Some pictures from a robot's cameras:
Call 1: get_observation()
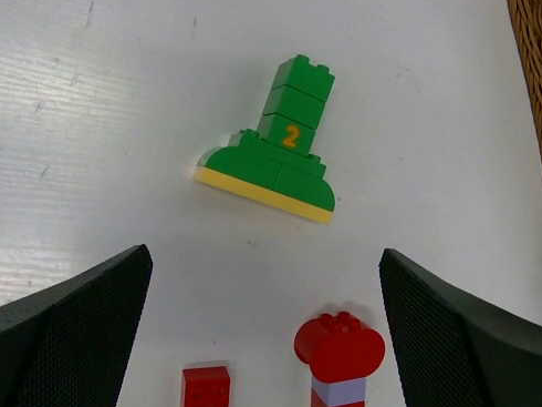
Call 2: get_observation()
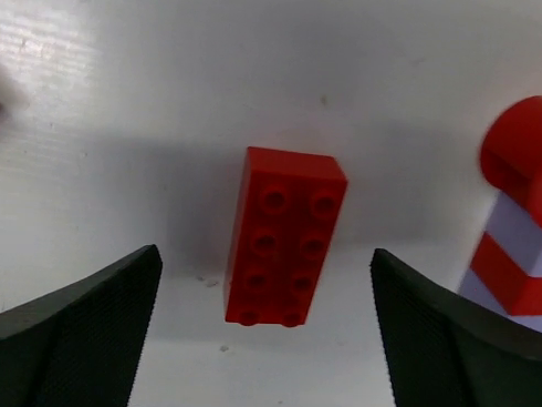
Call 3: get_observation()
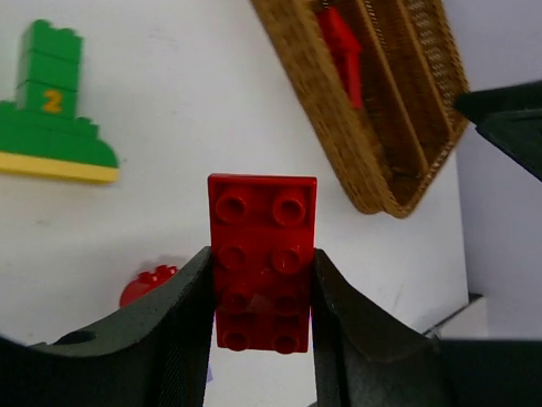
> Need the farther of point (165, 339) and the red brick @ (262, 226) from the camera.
Of point (165, 339) and the red brick @ (262, 226), the one farther from the camera is the red brick @ (262, 226).
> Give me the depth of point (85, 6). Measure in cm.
The picture puts point (85, 6) at a depth of 32.8 cm.
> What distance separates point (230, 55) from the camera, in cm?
Relative to the camera, point (230, 55) sits at a depth of 42.1 cm.
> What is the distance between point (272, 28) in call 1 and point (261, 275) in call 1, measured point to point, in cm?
Straight-line distance, point (272, 28) in call 1 to point (261, 275) in call 1: 17.7 cm.
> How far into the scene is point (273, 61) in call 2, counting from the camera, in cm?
Along the camera's viewing axis, point (273, 61) in call 2 is 13.2 cm out.
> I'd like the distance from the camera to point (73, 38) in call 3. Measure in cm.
The distance from the camera to point (73, 38) in call 3 is 29.2 cm.
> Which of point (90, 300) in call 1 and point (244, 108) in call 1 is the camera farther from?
Comparing how far point (90, 300) in call 1 and point (244, 108) in call 1 are from the camera, the farther is point (244, 108) in call 1.
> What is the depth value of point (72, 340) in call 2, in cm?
Point (72, 340) in call 2 is at a depth of 8.9 cm.
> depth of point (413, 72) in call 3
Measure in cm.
The picture puts point (413, 72) in call 3 at a depth of 57.8 cm.
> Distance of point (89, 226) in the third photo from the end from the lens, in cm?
The picture puts point (89, 226) in the third photo from the end at a depth of 27.9 cm.
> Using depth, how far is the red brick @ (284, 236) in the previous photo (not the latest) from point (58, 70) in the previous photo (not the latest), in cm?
From the red brick @ (284, 236) in the previous photo (not the latest) to point (58, 70) in the previous photo (not the latest) it is 8.3 cm.
